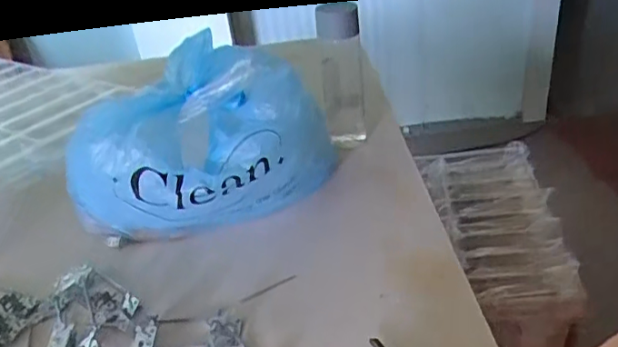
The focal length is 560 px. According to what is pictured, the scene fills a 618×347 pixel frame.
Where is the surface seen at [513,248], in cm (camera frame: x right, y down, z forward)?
(35.7, 13.1, 98.3)

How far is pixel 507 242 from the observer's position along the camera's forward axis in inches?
39.56

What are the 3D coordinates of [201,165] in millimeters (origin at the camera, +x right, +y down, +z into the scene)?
(-120, -9, 629)

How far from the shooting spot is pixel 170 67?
0.751 m

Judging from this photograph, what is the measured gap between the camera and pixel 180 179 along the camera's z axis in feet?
1.920

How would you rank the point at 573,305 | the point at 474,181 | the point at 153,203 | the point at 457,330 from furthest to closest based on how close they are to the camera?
the point at 474,181
the point at 573,305
the point at 153,203
the point at 457,330

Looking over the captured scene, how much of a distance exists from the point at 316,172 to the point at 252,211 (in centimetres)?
9.4

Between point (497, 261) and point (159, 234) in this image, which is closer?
point (159, 234)

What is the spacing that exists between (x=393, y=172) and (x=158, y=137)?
35.3 cm

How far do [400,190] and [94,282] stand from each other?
396 millimetres

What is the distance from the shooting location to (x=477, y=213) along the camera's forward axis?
1.111 meters

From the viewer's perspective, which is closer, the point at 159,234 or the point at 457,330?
the point at 457,330

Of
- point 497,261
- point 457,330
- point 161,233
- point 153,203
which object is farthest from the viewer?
point 497,261

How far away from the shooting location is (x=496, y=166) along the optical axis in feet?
4.149

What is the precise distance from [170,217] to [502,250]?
0.611m

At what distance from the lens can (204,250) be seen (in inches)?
26.80

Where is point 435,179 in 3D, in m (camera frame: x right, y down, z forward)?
(0.282, 0.013, 1.253)

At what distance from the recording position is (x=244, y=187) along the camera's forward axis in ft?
2.065

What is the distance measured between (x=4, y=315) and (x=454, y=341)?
453 millimetres

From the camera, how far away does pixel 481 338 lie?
50.2 cm

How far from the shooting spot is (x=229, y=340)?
1.731 feet

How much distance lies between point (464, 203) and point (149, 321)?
30.43 inches

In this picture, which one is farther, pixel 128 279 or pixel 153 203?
pixel 128 279
